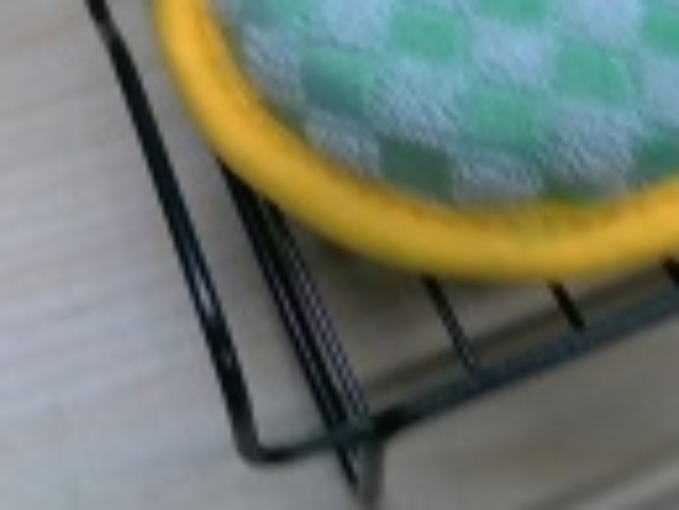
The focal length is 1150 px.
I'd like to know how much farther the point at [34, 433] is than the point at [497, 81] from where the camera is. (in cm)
5cm.
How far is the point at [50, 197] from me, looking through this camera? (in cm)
22cm.
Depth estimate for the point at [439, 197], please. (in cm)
16cm.
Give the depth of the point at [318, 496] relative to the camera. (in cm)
20cm.
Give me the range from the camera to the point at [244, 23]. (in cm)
17cm.
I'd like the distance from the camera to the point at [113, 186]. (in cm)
22cm.
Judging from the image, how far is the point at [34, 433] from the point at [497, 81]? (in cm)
10cm.
